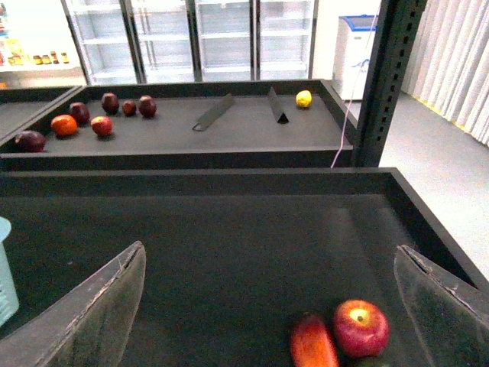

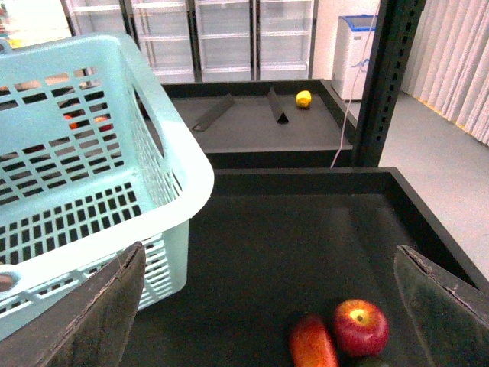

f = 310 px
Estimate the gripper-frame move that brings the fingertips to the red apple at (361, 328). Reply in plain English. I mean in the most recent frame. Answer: Estimate: 15.8 cm right, 32.2 cm down and 19.8 cm forward.
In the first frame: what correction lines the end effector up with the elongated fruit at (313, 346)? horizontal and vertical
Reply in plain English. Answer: Jog 8.8 cm right and 33.5 cm down.
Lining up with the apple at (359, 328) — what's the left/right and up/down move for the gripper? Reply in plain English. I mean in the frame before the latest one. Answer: Adjust 15.5 cm right and 32.1 cm down.
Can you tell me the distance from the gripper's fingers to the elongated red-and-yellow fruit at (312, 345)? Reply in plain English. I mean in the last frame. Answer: Distance is 39.2 cm.
